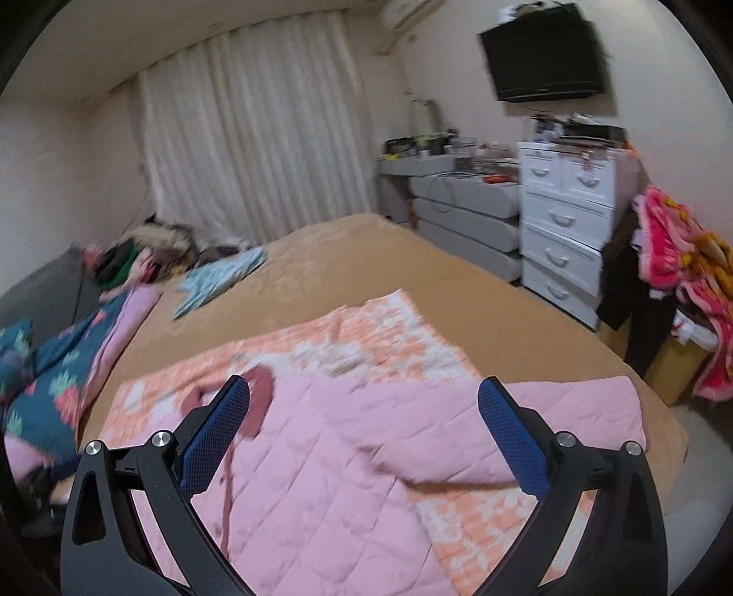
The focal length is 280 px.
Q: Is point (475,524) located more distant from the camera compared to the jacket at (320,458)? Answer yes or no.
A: no
